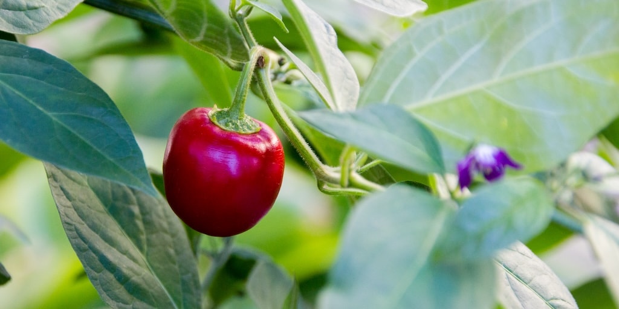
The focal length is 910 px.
> Does the round red chili pepper fit in 60 mm of space side to side?
(a) No (b) Yes
(b)
> How much distance separates the camera from the green calyx at (238, 102)?
(a) 212 mm (b) 85 mm (c) 134 mm (d) 335 mm
(a)
> the green calyx at (238, 102) how wide
(in millimetres)
11 mm
> Length of the green calyx at (238, 102) (longest side)? (in millimetres)
21 mm
